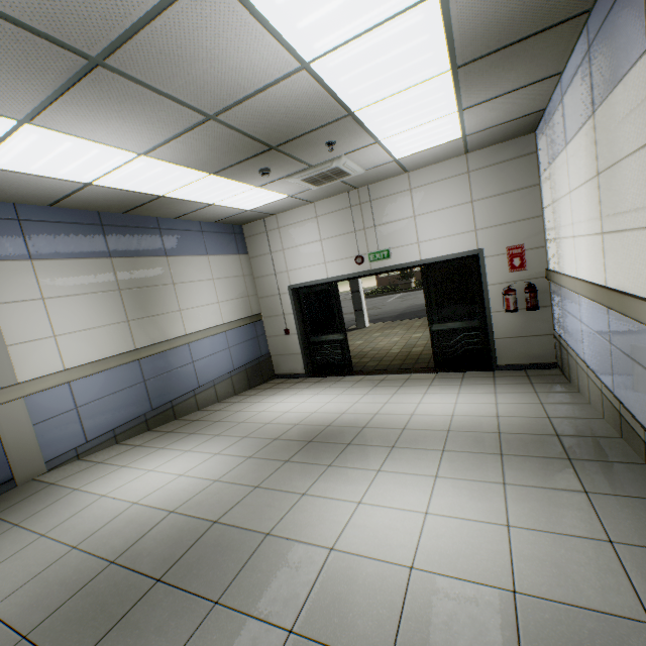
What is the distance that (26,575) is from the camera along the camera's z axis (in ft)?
7.58

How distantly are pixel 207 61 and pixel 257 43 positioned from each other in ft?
1.23

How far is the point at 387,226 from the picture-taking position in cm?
637

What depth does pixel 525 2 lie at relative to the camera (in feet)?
7.43

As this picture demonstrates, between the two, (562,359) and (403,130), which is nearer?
(403,130)

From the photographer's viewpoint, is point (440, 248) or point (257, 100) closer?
point (257, 100)

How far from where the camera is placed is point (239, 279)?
7539 millimetres

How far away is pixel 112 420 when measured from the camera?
4.74 metres

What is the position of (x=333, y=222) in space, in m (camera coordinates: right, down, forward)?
(0.22, -2.12, 6.82)

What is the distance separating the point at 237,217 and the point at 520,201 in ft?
17.5

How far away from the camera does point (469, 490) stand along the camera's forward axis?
2.46m

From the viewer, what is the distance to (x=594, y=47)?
2.55 metres

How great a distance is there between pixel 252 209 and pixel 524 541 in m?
6.35

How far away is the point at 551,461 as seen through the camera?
2.70 meters

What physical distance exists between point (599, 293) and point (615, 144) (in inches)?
48.4

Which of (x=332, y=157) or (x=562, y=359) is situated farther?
(x=562, y=359)

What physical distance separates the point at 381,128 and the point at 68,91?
3.03 metres

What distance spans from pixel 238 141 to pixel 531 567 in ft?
13.9

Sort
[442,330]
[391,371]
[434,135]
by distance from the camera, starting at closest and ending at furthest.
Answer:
[434,135] < [442,330] < [391,371]

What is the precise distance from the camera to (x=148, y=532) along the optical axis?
2.52 m

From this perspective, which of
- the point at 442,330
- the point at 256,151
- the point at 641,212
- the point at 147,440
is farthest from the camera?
the point at 442,330

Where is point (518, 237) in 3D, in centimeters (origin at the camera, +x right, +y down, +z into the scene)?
(331, -145, 548)

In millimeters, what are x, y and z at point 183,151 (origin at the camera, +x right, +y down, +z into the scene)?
(-1511, -1850, 3492)
